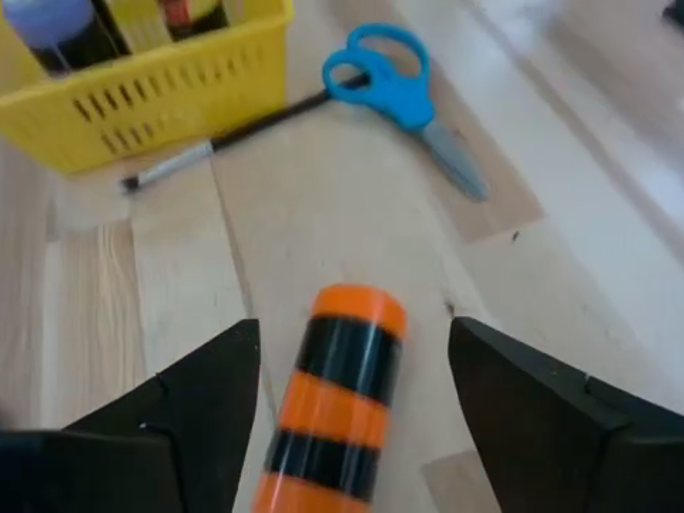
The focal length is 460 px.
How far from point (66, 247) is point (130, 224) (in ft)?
0.106

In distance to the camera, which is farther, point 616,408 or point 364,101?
point 364,101

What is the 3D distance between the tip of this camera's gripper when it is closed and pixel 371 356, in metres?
0.036

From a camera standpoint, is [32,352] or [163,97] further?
[163,97]

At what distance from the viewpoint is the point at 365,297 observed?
15.4 centimetres

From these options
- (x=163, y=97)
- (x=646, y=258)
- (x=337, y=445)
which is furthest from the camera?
(x=163, y=97)

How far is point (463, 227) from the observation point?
20.2 centimetres

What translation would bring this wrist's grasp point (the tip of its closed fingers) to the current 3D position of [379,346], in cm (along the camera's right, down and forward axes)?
(0.7, 0.8, 3.7)

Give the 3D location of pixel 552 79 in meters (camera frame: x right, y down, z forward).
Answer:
(0.109, -0.092, 0.244)

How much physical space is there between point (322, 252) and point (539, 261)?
0.292ft

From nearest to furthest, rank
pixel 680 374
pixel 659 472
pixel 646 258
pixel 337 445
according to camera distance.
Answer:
pixel 659 472 → pixel 337 445 → pixel 680 374 → pixel 646 258

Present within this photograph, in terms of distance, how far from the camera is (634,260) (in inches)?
7.34

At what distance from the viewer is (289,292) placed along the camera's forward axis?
19.2 centimetres

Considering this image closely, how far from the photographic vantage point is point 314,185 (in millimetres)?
222

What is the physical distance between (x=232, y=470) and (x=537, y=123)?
21.4 cm

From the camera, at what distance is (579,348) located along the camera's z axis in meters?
0.170

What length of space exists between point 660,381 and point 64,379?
223 mm

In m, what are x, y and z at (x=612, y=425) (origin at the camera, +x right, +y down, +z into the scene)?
(0.035, 0.022, 0.061)

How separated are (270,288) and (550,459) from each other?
14.0 centimetres

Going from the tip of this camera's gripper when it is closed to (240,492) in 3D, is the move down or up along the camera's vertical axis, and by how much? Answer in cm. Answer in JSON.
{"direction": "down", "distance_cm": 6.0}

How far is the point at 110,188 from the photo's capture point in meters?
0.233

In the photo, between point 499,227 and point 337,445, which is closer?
point 337,445

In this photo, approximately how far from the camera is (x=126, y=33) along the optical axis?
0.906ft

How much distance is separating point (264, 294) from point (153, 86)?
0.352 feet

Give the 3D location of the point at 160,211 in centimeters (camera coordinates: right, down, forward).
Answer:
(-8.9, -2.2, 22.2)

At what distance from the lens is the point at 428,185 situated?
0.215 meters

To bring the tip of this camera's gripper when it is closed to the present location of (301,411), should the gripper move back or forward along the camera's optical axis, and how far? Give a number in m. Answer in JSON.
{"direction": "forward", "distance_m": 0.026}
